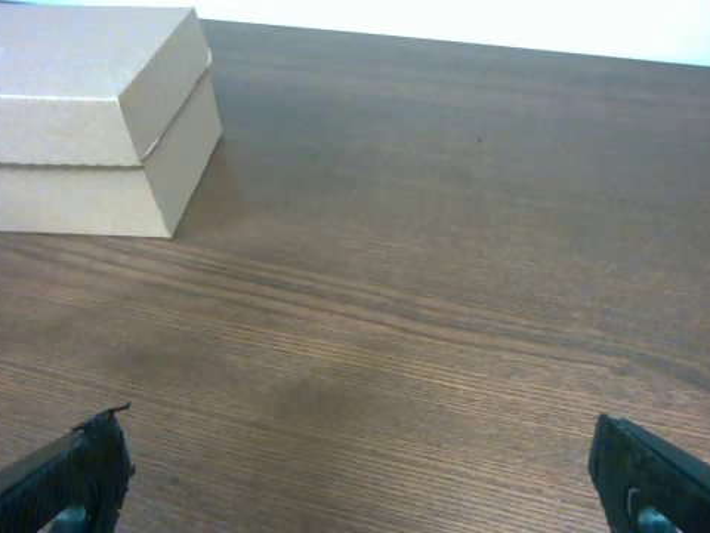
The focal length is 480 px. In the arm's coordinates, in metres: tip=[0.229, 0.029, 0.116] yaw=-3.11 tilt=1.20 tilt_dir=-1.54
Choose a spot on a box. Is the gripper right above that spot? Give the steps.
Box: at (58, 133)
Spot straight below the gripper: below the image
Offset right in the image: about -0.171 m
Offset up in the image: about 0.195 m
Image right, in the arm's axes = (cos(yaw), sin(yaw)) = (cos(-3.11), sin(-3.11)) = (-1.000, -0.032)
Image up, in the arm's axes = (-sin(yaw), cos(yaw)) = (0.032, -1.000)
Move = offset right * image right + offset up * image up = -0.171 * (-1.000, -0.032) + 0.195 * (0.032, -1.000) = (0.177, -0.190) m
Goal = tip + move = (0.229, 0.029) + (0.177, -0.190) = (0.406, -0.161) m
Length of the move = sqrt(0.177^2 + (-0.190)^2) = 0.260 m
Lined up (within 0.02 m)? 0.260 >= 0.02, so no
